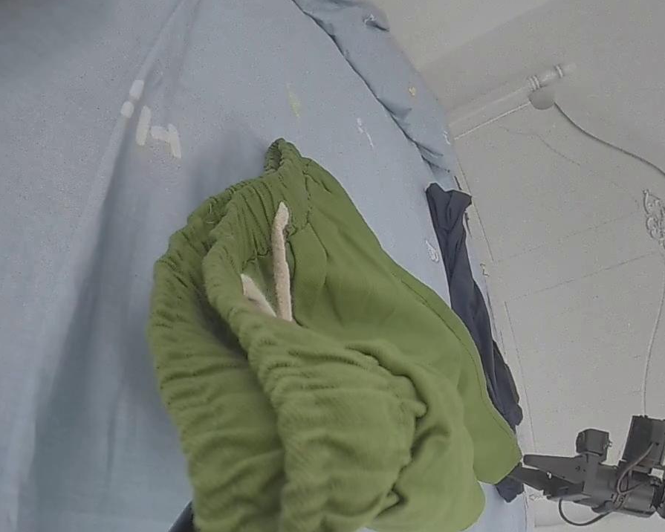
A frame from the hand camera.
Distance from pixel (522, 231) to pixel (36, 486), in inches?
Approximately 50.9 in.
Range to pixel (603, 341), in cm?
Approximately 91.7 cm.
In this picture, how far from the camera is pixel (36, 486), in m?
Approximately 0.086 m.
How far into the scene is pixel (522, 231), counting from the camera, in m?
Approximately 1.170 m.
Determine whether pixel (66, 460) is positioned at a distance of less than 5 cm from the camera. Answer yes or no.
No.
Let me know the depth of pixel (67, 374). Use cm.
Approximately 11.0 cm.
